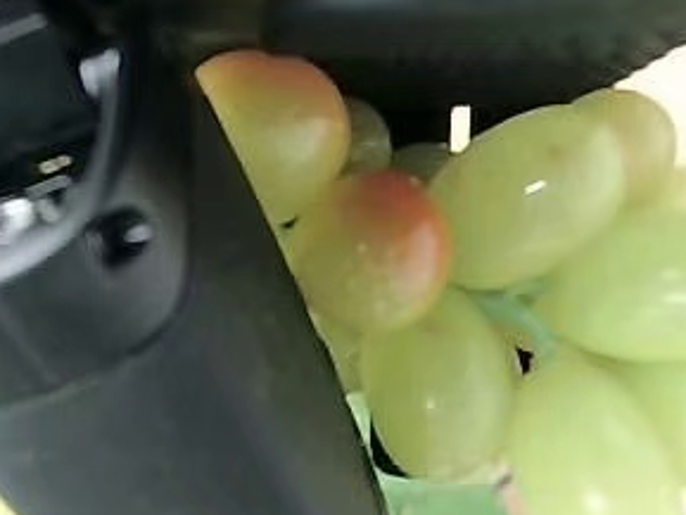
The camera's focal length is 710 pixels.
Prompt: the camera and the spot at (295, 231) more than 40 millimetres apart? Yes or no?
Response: Yes

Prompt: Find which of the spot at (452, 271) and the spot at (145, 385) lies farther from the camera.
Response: The spot at (452, 271)

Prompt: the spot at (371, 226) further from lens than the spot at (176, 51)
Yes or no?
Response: Yes

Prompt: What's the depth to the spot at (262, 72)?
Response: Around 90 millimetres

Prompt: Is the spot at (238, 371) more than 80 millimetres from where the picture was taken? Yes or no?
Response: No

